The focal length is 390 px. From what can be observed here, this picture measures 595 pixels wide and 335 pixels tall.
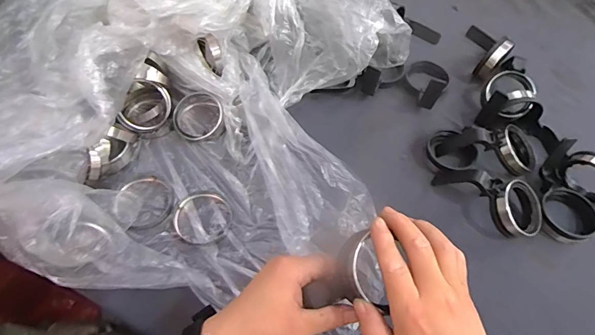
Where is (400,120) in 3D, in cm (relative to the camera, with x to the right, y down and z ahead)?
(15.8, -7.2, 59.7)

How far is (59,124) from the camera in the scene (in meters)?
0.450

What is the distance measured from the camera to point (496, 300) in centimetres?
45.6

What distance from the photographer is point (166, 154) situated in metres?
0.532

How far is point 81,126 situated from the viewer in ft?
1.462

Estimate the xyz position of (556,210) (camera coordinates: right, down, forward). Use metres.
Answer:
(0.352, 0.058, 0.525)

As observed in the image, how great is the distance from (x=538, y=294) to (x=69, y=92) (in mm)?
595

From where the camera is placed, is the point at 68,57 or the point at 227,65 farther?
the point at 227,65

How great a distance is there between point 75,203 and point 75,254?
52mm

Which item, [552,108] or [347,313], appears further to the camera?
[552,108]

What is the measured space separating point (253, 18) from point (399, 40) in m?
0.216

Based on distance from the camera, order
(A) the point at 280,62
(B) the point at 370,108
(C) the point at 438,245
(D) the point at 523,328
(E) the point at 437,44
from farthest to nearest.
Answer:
(E) the point at 437,44 > (B) the point at 370,108 > (A) the point at 280,62 > (D) the point at 523,328 > (C) the point at 438,245

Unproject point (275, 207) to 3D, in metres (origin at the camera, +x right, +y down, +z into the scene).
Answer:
(-0.028, 0.050, 0.492)

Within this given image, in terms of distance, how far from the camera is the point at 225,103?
21.41 inches

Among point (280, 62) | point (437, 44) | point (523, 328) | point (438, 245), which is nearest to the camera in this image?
point (438, 245)

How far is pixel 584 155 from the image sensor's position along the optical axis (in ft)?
1.715

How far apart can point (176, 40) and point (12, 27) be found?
183 millimetres

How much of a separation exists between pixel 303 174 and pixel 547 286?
0.328 m

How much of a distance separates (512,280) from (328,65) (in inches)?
14.12

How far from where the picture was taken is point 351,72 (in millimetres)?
529

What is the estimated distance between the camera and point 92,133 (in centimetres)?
44.5

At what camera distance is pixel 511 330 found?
43.8cm
